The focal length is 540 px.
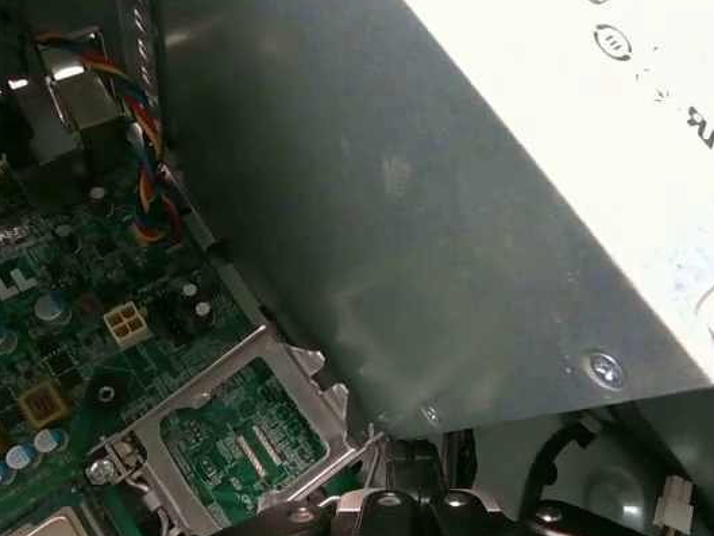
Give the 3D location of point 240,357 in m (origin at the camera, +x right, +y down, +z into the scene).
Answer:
(-0.035, 0.027, 0.164)

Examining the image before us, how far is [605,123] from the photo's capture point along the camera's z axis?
0.217 feet

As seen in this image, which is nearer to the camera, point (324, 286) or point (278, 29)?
point (278, 29)

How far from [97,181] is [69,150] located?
0.082ft

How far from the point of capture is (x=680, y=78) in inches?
2.88

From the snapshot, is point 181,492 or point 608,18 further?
point 181,492

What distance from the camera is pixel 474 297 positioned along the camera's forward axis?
3.38 inches

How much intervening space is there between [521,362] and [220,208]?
126 mm

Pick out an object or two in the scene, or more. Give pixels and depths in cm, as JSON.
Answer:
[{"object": "grey power-supply box", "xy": [493, 193], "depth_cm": 7.0}]

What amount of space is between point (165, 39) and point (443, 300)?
10.6 cm

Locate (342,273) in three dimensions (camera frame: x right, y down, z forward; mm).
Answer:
(-3, 1, 126)

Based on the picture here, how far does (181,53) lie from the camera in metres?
0.14

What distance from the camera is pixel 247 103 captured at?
0.395 ft

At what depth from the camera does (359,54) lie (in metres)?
0.08

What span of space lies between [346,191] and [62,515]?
12.1 centimetres

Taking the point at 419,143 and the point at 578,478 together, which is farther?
the point at 578,478

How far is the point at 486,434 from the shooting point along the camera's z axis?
0.20 m

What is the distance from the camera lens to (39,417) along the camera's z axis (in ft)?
0.51
